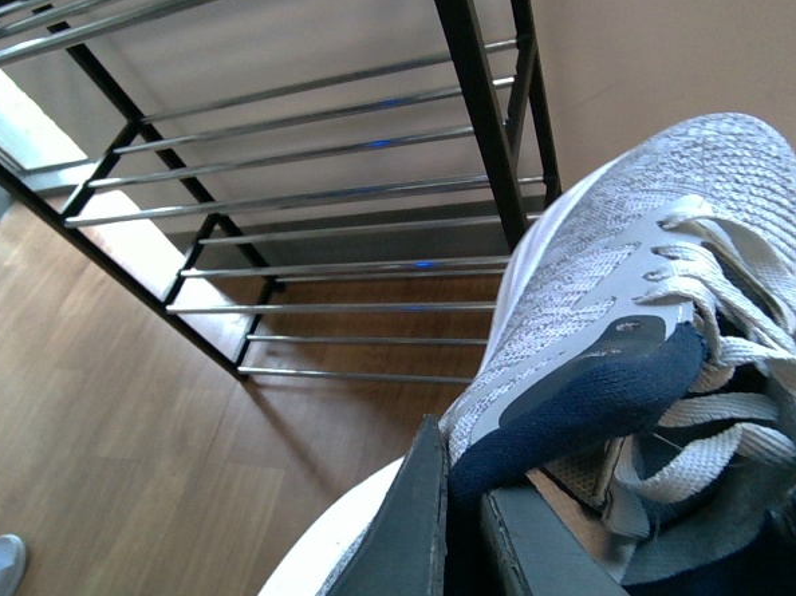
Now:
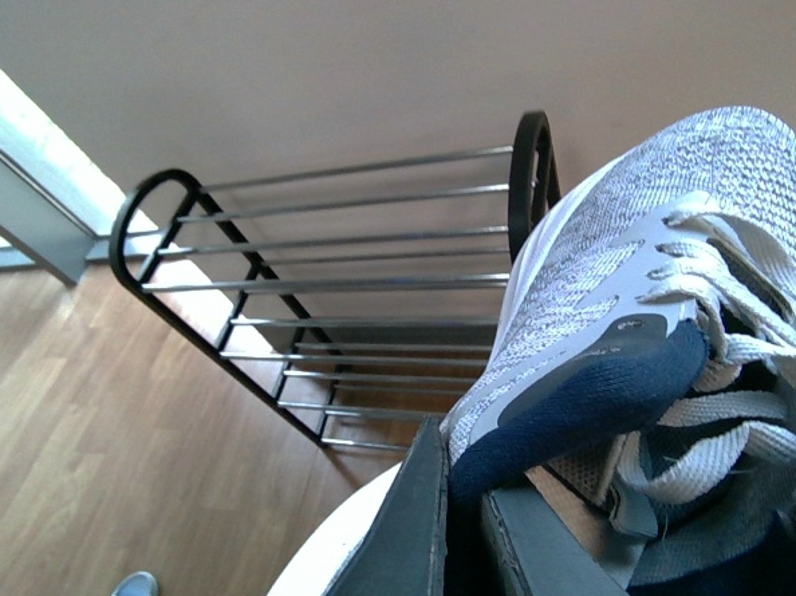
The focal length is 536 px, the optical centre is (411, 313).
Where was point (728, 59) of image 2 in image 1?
[724, 62]
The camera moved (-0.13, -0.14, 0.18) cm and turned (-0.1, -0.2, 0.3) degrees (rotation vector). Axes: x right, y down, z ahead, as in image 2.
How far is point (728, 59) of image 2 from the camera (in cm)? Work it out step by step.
Match in image 1: (724, 62)
Lens distortion: small
Corrected for the turn = (724, 62) rotated by (0.1, 0.2, -0.3) degrees = (725, 59)
Disparity in x = 725 - 728 = -3 px, too small to triangulate
Estimated depth ≈ 43.4 cm
